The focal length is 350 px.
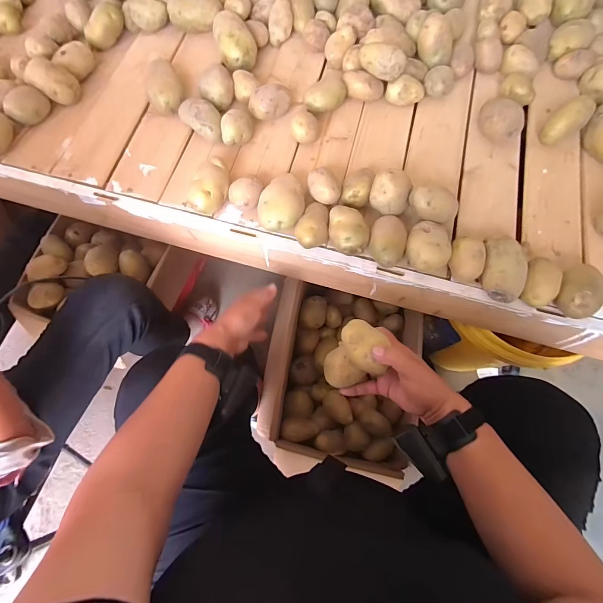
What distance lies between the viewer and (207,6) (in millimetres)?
670

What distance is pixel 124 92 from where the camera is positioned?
0.665 metres

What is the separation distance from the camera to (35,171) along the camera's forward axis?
2.005 ft

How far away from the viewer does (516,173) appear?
2.027 feet

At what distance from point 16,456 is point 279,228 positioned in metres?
0.437

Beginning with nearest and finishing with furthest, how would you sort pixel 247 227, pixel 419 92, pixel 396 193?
pixel 396 193
pixel 247 227
pixel 419 92

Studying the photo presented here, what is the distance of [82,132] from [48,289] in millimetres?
332

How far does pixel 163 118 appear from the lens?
642mm

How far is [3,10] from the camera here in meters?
0.703

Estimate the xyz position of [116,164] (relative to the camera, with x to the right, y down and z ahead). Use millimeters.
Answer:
(-329, -242, 614)

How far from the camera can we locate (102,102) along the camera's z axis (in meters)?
0.667

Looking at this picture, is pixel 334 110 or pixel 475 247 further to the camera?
pixel 334 110

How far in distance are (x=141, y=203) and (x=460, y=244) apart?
0.522 m

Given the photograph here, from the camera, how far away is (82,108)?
66.6 cm

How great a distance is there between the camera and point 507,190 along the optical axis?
1.990 ft

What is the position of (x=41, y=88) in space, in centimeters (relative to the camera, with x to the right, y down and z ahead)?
(-47.4, -38.8, 63.1)

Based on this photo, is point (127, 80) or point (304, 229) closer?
point (304, 229)

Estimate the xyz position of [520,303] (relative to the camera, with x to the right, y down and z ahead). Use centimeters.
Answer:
(33.0, 0.2, 52.1)

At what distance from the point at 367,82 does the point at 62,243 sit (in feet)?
2.399

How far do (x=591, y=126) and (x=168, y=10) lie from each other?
2.682 feet

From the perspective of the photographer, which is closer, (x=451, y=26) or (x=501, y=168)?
(x=501, y=168)

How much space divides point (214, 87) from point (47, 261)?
1.597 ft

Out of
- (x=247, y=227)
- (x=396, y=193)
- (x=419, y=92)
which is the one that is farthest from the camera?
(x=419, y=92)
